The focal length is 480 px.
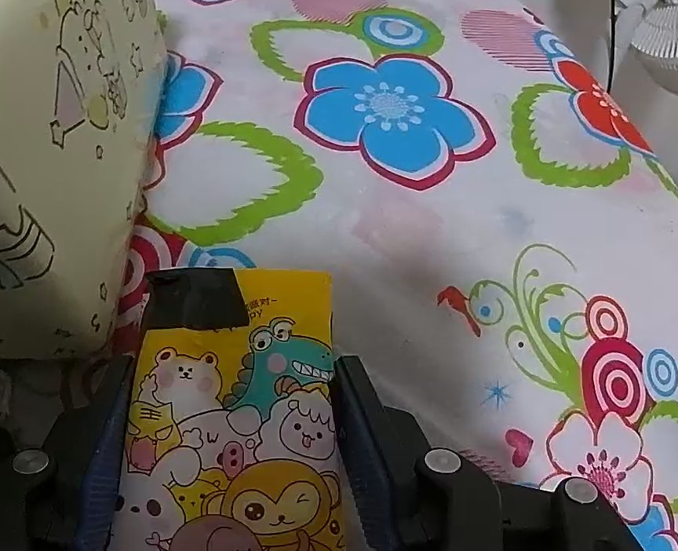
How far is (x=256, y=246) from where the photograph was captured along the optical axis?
0.500 feet

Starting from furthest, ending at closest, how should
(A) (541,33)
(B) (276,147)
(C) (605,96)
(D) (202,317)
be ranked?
(A) (541,33) > (C) (605,96) > (B) (276,147) > (D) (202,317)

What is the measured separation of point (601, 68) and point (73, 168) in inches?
25.02

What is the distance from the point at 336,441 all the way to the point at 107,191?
89mm

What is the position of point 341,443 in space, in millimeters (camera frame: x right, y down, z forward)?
(2, 36, 100)

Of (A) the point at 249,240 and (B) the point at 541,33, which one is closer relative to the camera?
(A) the point at 249,240

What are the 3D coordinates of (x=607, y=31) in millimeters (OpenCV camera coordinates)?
(346, -280, 470)

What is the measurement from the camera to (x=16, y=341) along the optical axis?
0.11 m

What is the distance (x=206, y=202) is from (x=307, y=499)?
0.355ft

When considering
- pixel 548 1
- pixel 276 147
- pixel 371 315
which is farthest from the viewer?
pixel 548 1

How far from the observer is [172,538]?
82 mm

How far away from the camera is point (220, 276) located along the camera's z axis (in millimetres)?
116

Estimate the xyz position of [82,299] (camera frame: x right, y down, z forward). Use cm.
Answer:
(-6.0, 0.6, 10.3)

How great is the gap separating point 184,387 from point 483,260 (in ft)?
0.33

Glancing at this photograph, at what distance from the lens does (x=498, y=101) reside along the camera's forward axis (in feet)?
0.65

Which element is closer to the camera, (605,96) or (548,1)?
(605,96)

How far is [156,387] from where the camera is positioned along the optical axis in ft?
0.33

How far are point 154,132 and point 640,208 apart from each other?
0.20 meters

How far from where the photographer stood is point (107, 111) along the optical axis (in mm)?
120

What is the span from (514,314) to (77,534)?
0.420 ft

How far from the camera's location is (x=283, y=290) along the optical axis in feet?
0.38

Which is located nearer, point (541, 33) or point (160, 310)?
point (160, 310)

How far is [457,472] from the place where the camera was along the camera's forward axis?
0.258ft
